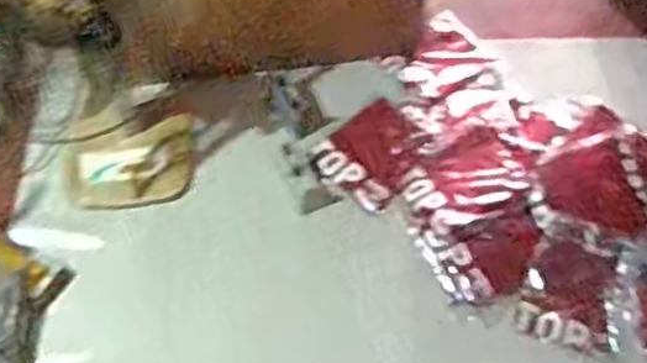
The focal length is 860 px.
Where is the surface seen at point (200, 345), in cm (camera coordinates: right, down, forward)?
(-22.2, 29.8, 160.2)

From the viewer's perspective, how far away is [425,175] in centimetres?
168.7

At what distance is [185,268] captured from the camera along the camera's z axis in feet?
5.510

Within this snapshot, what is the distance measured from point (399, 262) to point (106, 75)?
2.216 feet

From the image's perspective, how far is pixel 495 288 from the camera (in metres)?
1.581

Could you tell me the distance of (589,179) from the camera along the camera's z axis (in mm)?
1619

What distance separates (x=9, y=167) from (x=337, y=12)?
0.707 meters

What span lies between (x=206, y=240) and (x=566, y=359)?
0.715 metres

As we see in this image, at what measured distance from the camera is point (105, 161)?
1732 mm

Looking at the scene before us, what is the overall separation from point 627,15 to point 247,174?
1009mm

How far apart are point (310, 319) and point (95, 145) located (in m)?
0.553

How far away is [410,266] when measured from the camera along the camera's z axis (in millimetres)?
1606

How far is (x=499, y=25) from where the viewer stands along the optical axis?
215.3 cm

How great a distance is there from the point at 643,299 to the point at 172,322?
2.879 feet

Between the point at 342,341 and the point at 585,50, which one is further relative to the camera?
the point at 585,50

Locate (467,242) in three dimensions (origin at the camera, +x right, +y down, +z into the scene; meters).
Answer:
(0.270, 0.114, 1.597)

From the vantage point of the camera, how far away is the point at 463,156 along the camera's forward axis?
5.599 ft

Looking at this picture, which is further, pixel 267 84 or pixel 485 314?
pixel 267 84

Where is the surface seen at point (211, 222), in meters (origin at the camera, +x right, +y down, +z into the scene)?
(-0.218, 0.080, 1.715)

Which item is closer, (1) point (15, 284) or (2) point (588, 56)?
(1) point (15, 284)

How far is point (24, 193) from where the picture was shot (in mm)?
1703
